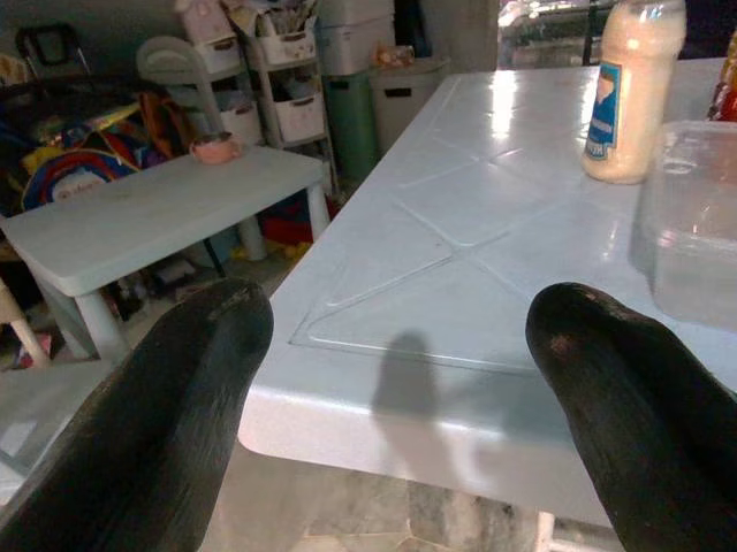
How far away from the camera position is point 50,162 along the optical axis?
3.979 ft

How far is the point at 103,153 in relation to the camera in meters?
1.285

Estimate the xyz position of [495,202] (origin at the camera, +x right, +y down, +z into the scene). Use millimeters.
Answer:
(89, -53, 343)

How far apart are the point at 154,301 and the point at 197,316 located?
1.515 meters

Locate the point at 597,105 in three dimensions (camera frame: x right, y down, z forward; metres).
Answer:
(0.167, -0.128, 0.350)

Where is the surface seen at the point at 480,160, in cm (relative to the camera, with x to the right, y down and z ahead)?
(9.7, -10.4, 42.7)

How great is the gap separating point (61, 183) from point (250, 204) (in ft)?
1.894

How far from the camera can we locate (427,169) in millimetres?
419

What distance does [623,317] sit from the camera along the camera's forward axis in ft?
0.259

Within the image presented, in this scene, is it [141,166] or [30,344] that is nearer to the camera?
[30,344]

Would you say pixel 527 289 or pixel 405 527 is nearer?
pixel 527 289

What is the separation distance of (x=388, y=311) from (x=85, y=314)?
846 millimetres

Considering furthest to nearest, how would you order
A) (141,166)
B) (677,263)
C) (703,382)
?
(141,166) > (677,263) > (703,382)

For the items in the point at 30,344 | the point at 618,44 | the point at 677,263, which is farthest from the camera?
the point at 30,344

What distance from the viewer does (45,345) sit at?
1.222 meters

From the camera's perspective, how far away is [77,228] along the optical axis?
1.007 m

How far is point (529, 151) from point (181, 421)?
1.428 feet

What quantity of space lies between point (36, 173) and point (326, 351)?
1.329 meters

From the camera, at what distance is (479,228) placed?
12.18 inches

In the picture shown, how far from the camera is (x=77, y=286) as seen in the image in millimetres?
841

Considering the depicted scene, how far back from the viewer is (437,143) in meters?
0.487

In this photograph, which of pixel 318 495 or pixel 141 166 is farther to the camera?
pixel 141 166

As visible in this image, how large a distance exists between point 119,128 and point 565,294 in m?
1.519
